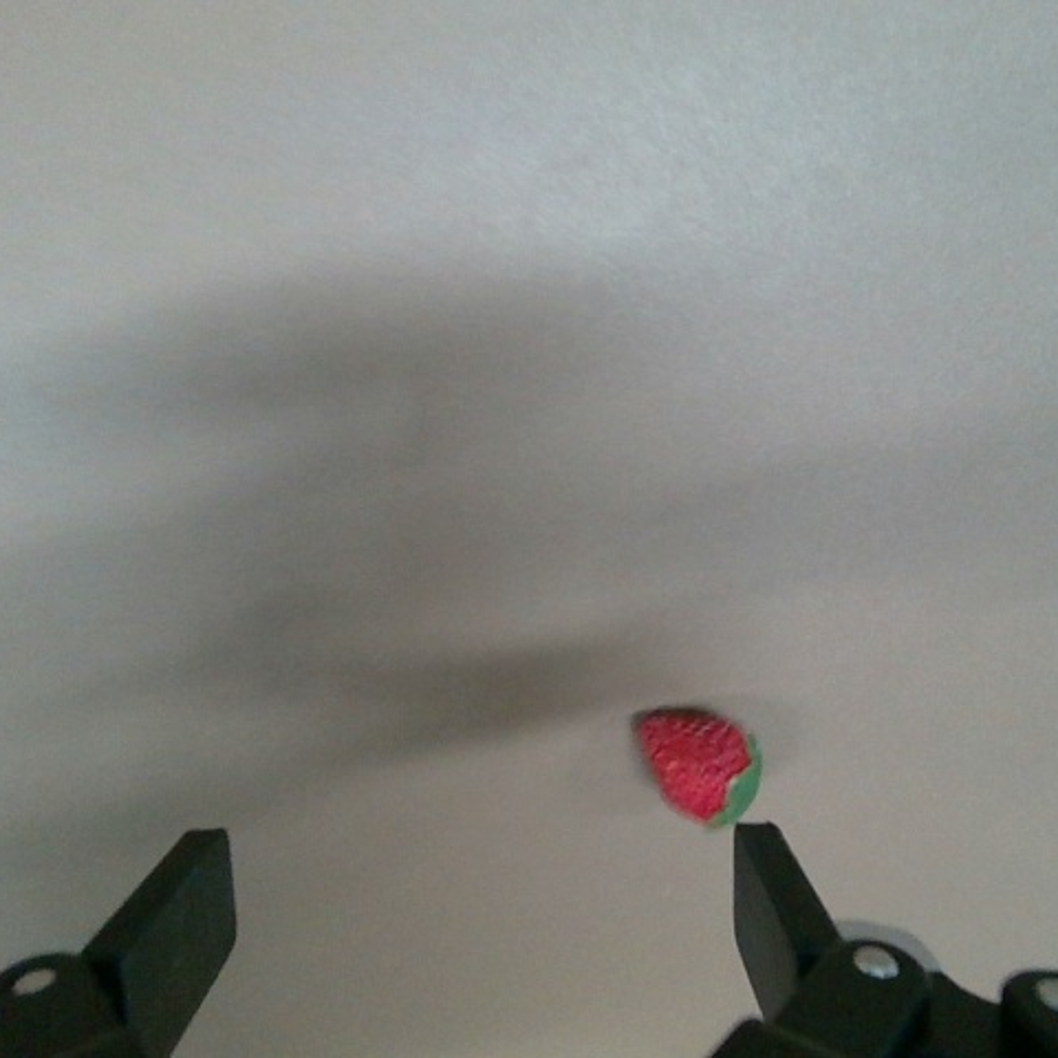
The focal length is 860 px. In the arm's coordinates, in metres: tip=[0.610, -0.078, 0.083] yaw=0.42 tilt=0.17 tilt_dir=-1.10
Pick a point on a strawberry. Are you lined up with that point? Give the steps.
Strawberry: at (704, 761)
Spot straight below the gripper: (498, 654)
Error right in the picture: about 0.058 m
Error up in the picture: about -0.026 m
Picture right, in the arm's axes = (cos(yaw), sin(yaw)) = (cos(0.42), sin(0.42)) = (0.913, 0.408)
Picture up, in the arm's axes = (-sin(yaw), cos(yaw)) = (-0.408, 0.913)
Move = error right * picture right + error up * picture up = 0.058 * (0.913, 0.408) + (-0.026) * (-0.408, 0.913) = (0.064, 0.000) m
New position = tip + move = (0.610, -0.078) + (0.064, 0.000) = (0.674, -0.078) m
Length of the move = sqrt(0.064^2 + 0.000^2) = 0.064 m
Lined up (within 0.02 m)? 0.064 >= 0.02, so no
